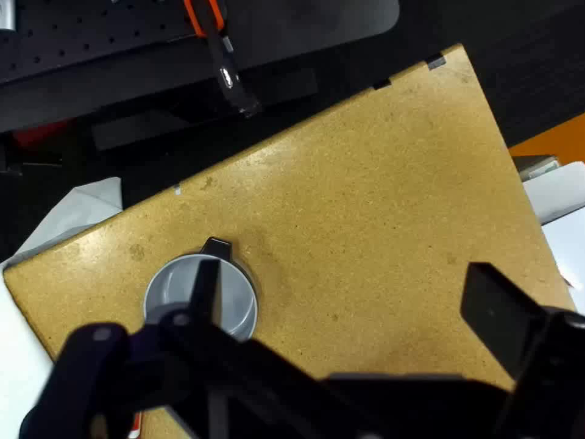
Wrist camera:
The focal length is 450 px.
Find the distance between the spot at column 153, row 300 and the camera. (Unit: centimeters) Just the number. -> 52.5
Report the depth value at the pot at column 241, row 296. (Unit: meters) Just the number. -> 0.532
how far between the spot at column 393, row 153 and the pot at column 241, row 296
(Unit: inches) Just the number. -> 9.7
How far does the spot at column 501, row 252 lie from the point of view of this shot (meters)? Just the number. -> 0.553
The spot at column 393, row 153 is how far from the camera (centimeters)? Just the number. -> 53.4
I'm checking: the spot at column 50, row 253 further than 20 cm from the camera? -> Yep
